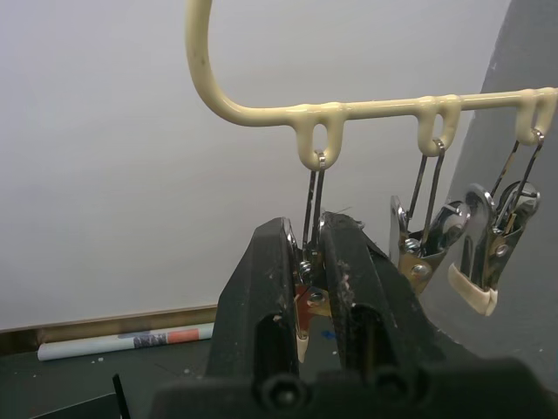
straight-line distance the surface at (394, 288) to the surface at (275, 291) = 2.4 cm
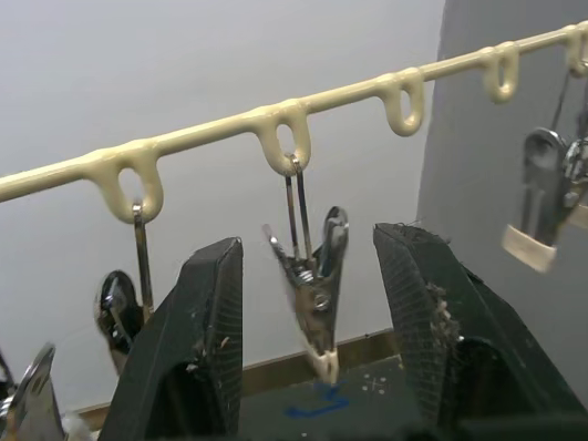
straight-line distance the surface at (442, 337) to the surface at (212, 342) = 3.6 cm
